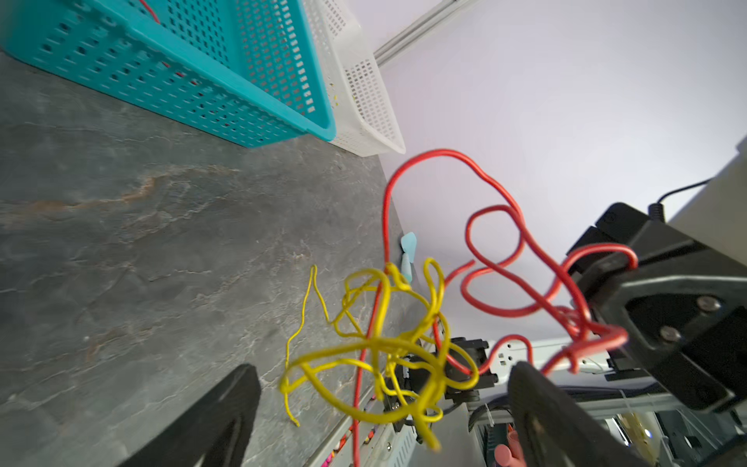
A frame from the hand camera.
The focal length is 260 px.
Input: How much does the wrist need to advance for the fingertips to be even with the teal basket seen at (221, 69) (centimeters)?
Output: Roughly 15.3 centimeters
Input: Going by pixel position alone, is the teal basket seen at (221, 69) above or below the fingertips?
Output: Above
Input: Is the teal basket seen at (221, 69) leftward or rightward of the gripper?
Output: Left
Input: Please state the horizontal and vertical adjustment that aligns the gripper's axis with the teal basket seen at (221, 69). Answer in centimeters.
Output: Left: 10.8 centimeters and up: 10.0 centimeters
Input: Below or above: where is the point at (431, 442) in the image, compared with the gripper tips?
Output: Below
